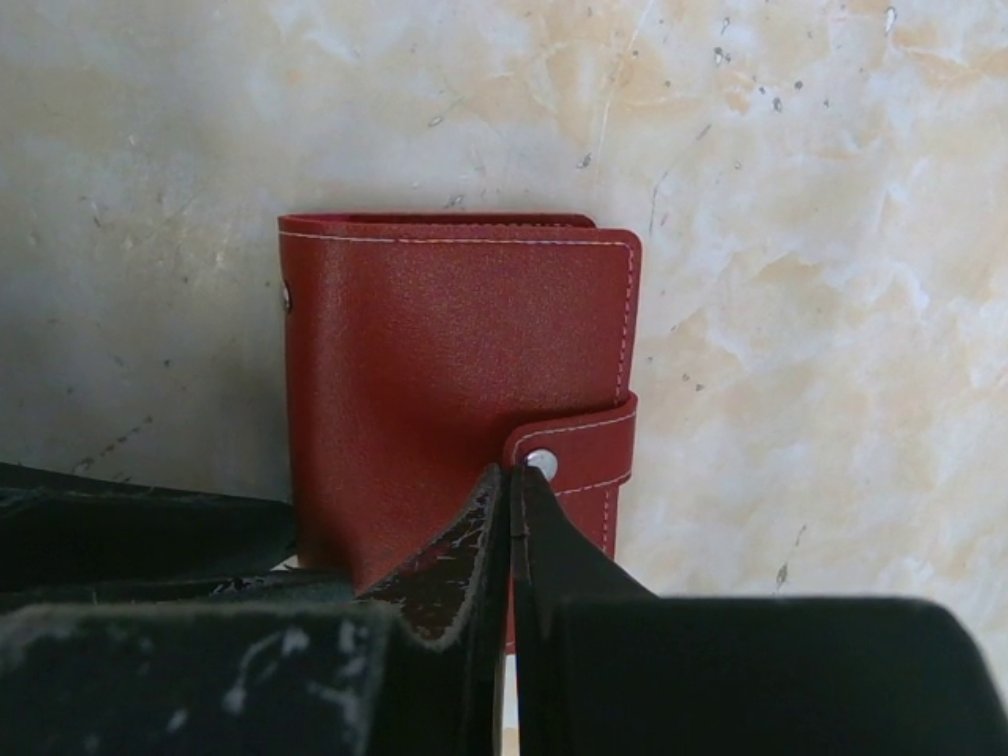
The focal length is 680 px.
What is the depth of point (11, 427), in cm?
13.9
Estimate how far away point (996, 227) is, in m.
0.208
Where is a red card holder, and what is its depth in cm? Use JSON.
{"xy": [460, 314], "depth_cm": 14.2}
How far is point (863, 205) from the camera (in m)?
0.190
